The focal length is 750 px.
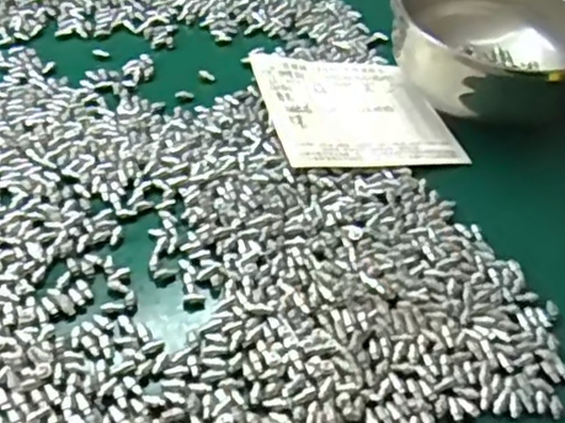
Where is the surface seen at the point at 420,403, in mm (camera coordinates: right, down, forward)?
(55, 77, 311)

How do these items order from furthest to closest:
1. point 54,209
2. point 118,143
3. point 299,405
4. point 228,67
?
point 228,67, point 118,143, point 54,209, point 299,405

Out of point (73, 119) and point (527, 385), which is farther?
point (73, 119)

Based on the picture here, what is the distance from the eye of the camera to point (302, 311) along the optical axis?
33.2cm

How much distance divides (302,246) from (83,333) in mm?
107

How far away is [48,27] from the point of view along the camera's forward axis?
0.464 metres

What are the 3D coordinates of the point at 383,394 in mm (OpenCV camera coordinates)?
(40, 73, 312)

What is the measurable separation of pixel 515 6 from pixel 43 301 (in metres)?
0.318

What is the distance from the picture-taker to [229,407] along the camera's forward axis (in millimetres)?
299

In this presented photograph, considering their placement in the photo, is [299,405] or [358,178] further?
[358,178]

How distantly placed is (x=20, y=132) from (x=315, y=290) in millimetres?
180

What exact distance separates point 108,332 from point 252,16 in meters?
0.256

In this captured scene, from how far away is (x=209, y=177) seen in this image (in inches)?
14.86

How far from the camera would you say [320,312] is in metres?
0.334

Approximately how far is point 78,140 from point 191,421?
0.171 metres

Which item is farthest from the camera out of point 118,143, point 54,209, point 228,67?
point 228,67

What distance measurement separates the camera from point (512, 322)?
0.343 m

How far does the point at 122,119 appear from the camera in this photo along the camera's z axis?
41.0 cm

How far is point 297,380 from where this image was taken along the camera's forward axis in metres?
0.309

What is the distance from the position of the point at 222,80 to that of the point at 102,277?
0.531ft

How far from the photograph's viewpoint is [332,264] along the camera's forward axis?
353 millimetres

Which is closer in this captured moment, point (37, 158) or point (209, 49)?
point (37, 158)

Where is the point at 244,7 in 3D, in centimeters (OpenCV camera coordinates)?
(-2.6, -13.7, 49.8)
